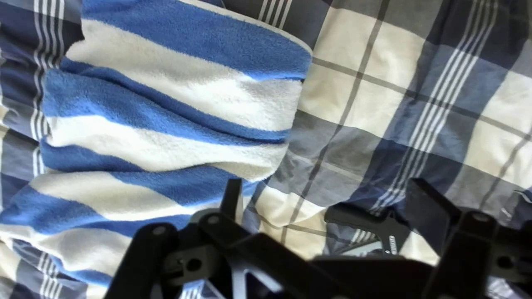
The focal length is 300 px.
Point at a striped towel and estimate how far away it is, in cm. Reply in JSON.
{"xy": [172, 89], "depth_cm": 38.4}
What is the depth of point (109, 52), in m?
0.408
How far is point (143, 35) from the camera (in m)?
0.403
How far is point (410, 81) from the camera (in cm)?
45.3
